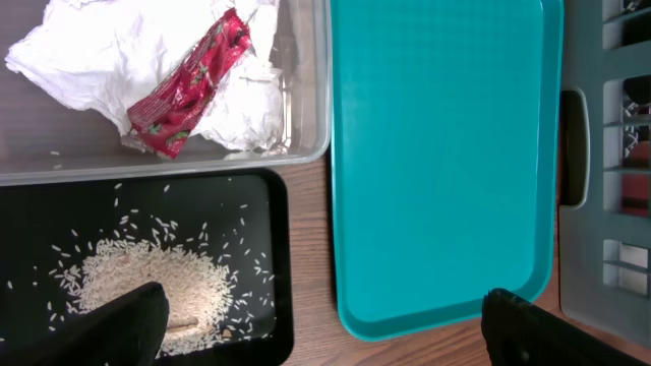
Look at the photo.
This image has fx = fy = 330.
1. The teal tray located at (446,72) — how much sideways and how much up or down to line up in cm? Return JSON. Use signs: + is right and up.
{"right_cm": 13.5, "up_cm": 2.2}
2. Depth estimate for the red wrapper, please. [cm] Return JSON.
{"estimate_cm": 24.0}
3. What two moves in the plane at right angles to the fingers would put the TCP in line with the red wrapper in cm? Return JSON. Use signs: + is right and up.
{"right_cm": -11.7, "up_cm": 1.2}
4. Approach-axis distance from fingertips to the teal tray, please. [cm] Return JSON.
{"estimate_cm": 32.0}
